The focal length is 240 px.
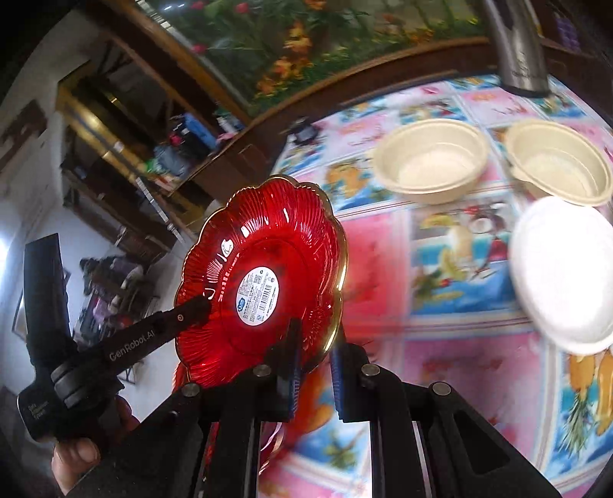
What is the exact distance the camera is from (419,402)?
6.3 cm

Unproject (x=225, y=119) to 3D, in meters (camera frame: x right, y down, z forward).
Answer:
(-0.561, -0.921, 1.228)

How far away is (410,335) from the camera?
181 mm

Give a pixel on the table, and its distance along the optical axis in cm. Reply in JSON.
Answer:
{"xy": [479, 345], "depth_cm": 14.2}

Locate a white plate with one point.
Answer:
[563,272]

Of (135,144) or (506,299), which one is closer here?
(506,299)

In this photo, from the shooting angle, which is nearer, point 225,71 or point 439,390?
point 439,390

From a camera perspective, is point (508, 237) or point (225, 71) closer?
point (508, 237)

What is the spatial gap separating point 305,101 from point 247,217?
3.976 feet

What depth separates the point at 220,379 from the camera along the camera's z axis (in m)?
0.147

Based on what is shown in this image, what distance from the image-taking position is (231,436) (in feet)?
0.151

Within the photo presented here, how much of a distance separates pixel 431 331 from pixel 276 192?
0.165m

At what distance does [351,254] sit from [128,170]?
239.8cm

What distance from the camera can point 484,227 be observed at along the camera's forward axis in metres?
0.185

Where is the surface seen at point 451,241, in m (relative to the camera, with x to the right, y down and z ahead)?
(0.135, -0.022, 0.200)

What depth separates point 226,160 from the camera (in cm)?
132.8

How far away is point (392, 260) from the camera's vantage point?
0.753ft

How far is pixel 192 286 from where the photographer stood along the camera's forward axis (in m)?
0.191

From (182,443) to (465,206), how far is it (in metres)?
0.280
